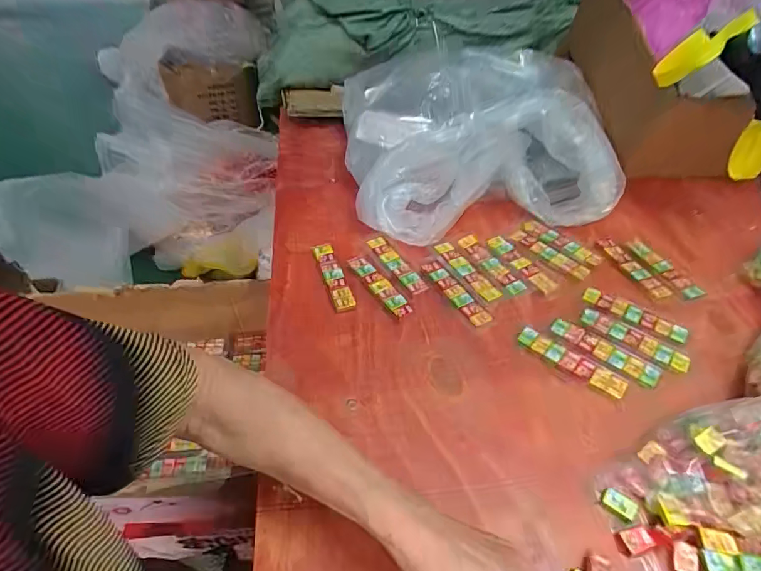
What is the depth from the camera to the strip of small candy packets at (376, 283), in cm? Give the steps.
Edges: (351, 258), (408, 314)
Physical size across the line of sight ≈ 10.2 cm
Size in the image = √((408 − 351)² + (314 − 258)²) = 80 px
Focal length ≈ 420 px
Distance from the camera = focal length × physical size ÷ size in the image = 420 × 10.2 ÷ 80 = 53.5 cm
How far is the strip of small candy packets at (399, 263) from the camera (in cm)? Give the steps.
Edges: (371, 238), (421, 293)
Physical size across the line of sight ≈ 10.1 cm
Size in the image = √((421 − 371)² + (293 − 238)²) = 74 px
Distance from the camera = focal length × physical size ÷ size in the image = 420 × 10.1 ÷ 74 = 57.3 cm
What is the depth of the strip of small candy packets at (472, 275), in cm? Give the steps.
Edges: (437, 244), (495, 300)
Physical size across the line of sight ≈ 10.7 cm
Size in the image = √((495 − 437)² + (300 − 244)²) = 81 px
Distance from the camera = focal length × physical size ÷ size in the image = 420 × 10.7 ÷ 81 = 55.5 cm
